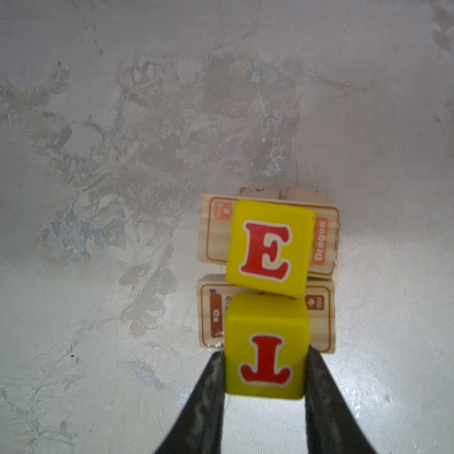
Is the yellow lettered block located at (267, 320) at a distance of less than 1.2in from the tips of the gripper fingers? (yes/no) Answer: Yes.
